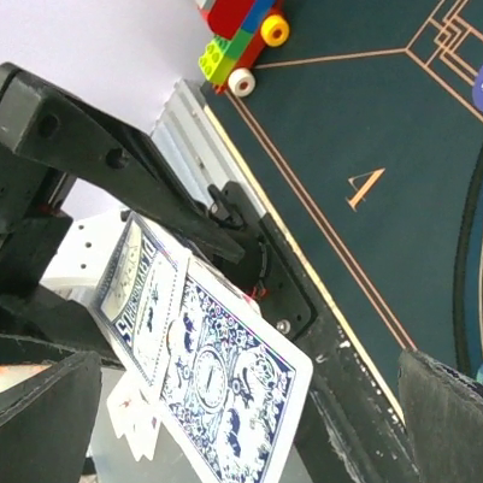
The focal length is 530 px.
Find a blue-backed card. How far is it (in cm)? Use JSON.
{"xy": [239, 376], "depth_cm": 16.0}
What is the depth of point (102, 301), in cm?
25.3
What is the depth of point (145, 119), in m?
0.716
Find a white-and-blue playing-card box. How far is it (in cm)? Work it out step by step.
Pixel: (140, 289)
Opposite edges: (123, 363), (151, 222)
Size in the image = √((151 − 123)² + (363 − 222)²) = 144 px
Actual size ≈ 6.2 cm
Distance from the camera = focal length × actual size / size in the image = 530 × 6.2 / 144 = 22.8 cm
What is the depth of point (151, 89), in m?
0.684
